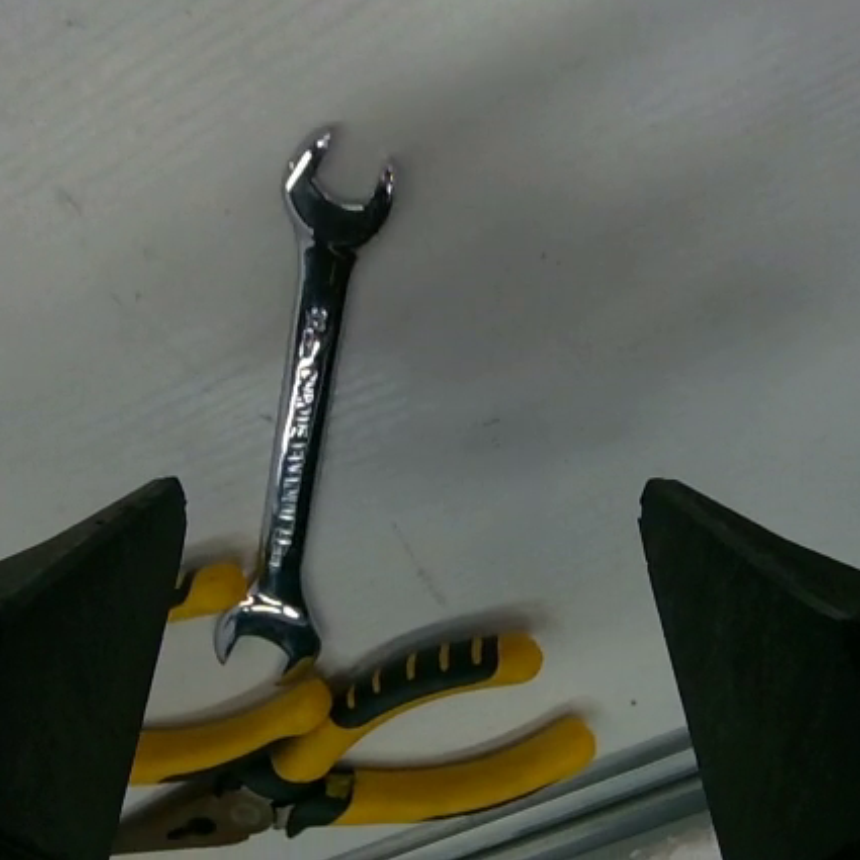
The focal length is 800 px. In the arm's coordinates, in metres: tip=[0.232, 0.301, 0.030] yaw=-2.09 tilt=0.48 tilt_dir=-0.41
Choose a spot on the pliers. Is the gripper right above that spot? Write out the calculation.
Pliers: at (255, 771)
Spot straight below the gripper: (422, 409)
Gap right in the picture ≈ -0.048 m
Gap up in the picture ≈ -0.108 m
Picture right, in the arm's axes = (cos(yaw), sin(yaw)) = (cos(-2.09), sin(-2.09)) = (-0.496, -0.868)
Picture up, in the arm's axes = (-sin(yaw), cos(yaw)) = (0.868, -0.496)
Move = gap right × picture right + gap up × picture up = -0.048 × (-0.496, -0.868) + (-0.108) × (0.868, -0.496) = (-0.070, 0.095) m
Goal = tip + move = (0.232, 0.301) + (-0.070, 0.095) = (0.162, 0.396) m
Length of the move = √((-0.070)² + 0.095²) = 0.118 m
Lined up (within 0.02 m)? 0.118 ≥ 0.02, so no
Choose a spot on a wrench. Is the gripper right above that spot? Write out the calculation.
Wrench: at (332, 227)
Spot straight below the gripper: (422, 409)
Gap right in the picture ≈ -0.019 m
Gap up in the picture ≈ 0.044 m
Picture right, in the arm's axes = (cos(yaw), sin(yaw)) = (cos(-2.09), sin(-2.09)) = (-0.496, -0.868)
Picture up, in the arm's axes = (-sin(yaw), cos(yaw)) = (0.868, -0.496)
Move = gap right × picture right + gap up × picture up = -0.019 × (-0.496, -0.868) + 0.044 × (0.868, -0.496) = (0.048, -0.005) m
Goal = tip + move = (0.232, 0.301) + (0.048, -0.005) = (0.280, 0.296) m
Length of the move = √(0.048² + (-0.005)²) = 0.048 m
Lined up (within 0.02 m)? 0.048 ≥ 0.02, so no
